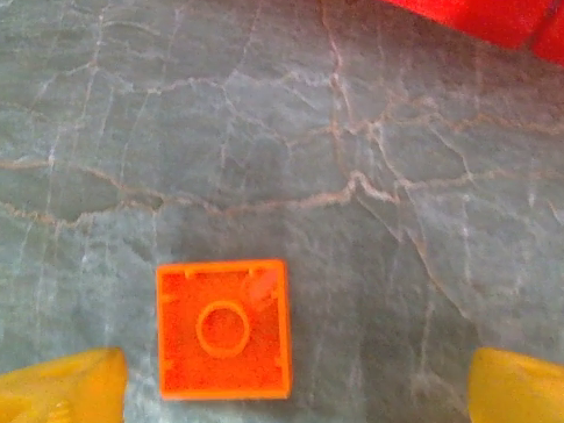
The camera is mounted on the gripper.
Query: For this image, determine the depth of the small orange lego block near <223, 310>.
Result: 113 millimetres.
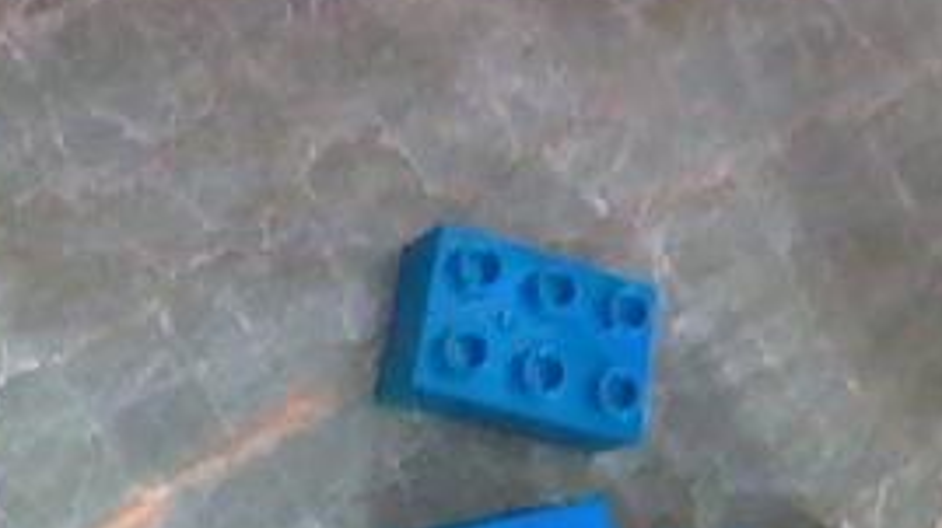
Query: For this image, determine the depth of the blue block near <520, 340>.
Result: 256 millimetres.
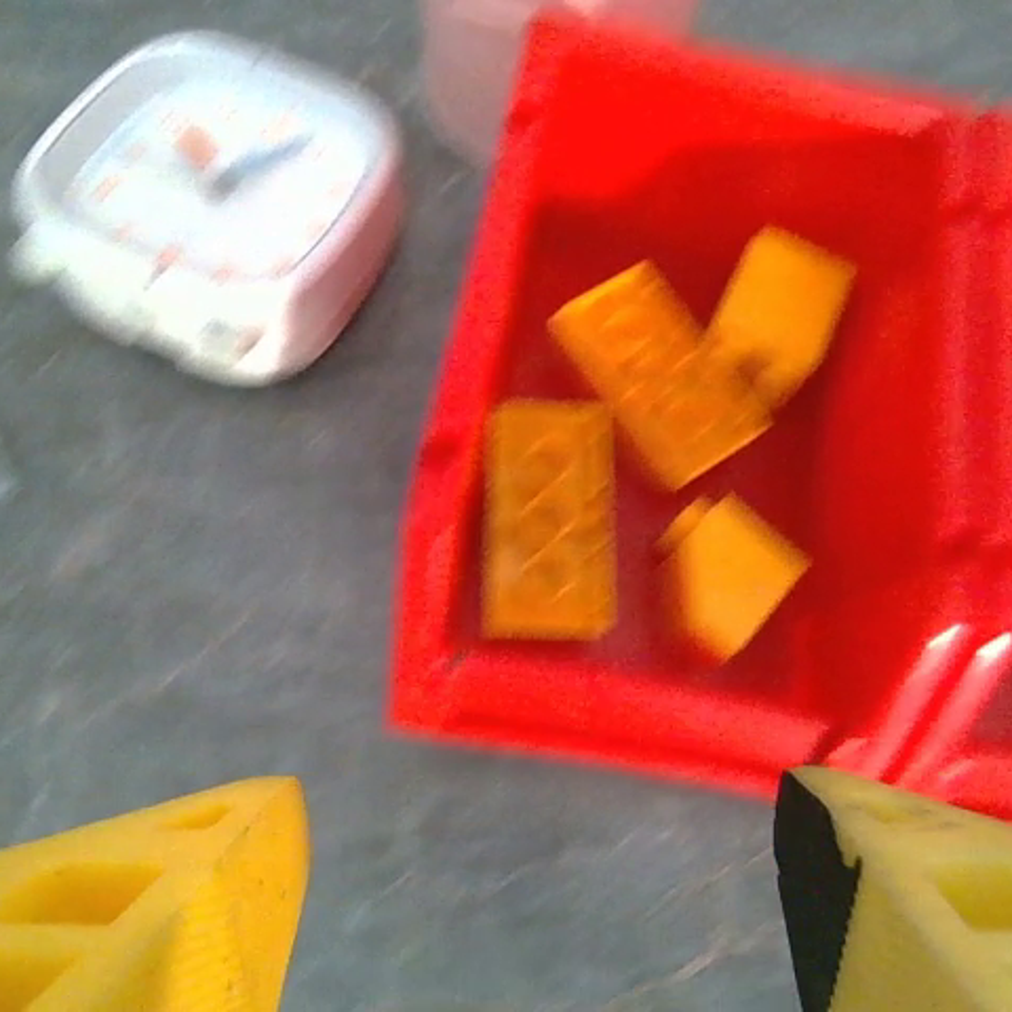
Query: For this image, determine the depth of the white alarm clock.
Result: 236 millimetres.
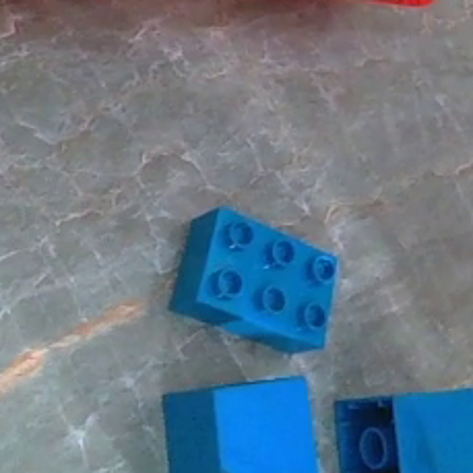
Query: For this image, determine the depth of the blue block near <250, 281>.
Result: 253 millimetres.
